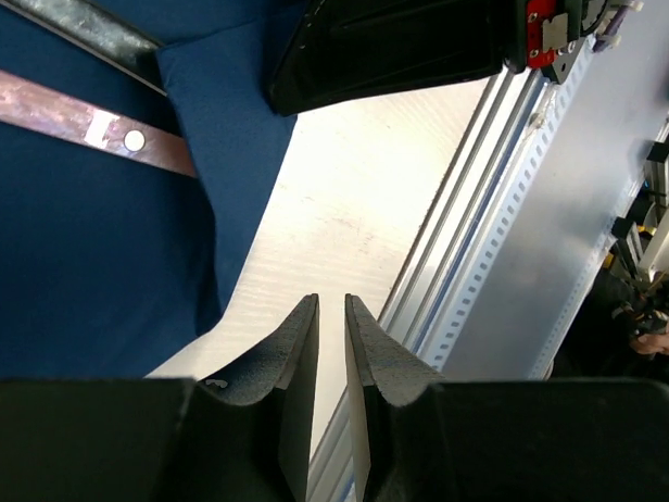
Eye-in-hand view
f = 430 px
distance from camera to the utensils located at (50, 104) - 0.113 m.
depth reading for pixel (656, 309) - 0.781 m.
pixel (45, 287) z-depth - 0.135 m.
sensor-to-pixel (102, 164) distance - 0.133 m.
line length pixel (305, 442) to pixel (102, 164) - 0.106 m.
